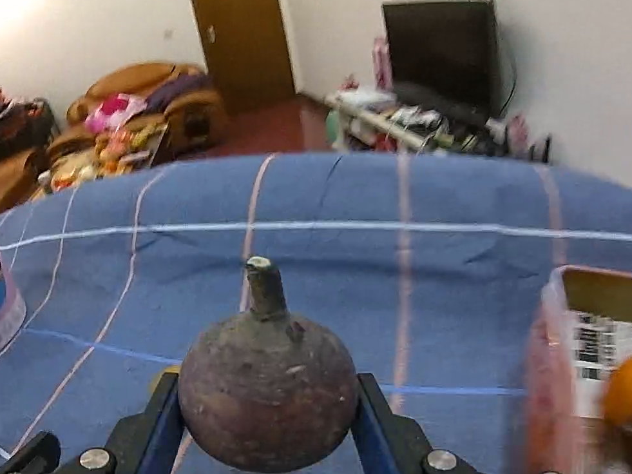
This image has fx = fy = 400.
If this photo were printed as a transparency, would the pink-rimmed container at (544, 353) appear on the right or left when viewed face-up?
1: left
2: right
2
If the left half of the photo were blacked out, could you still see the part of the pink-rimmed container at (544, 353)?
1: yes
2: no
1
